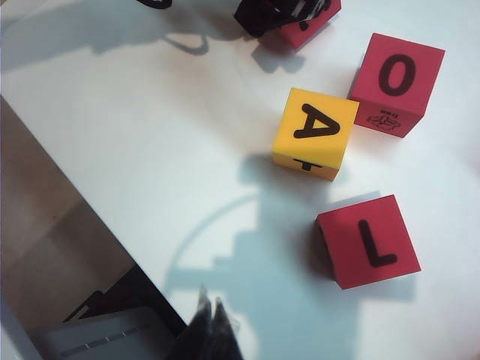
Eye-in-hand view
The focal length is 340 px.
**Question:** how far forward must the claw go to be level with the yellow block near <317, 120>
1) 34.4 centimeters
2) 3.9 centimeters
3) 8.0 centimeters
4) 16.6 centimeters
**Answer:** 4) 16.6 centimeters

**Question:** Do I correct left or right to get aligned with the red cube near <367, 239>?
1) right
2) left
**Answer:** 1) right

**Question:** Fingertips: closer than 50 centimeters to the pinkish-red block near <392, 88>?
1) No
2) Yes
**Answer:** 2) Yes

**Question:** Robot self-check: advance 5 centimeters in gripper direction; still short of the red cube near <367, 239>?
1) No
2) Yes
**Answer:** 2) Yes

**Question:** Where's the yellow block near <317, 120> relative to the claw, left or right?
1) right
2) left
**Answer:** 1) right

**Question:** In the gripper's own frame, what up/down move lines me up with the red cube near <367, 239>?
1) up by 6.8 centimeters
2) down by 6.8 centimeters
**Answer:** 2) down by 6.8 centimeters

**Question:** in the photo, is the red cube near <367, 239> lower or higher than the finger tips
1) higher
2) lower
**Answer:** 1) higher

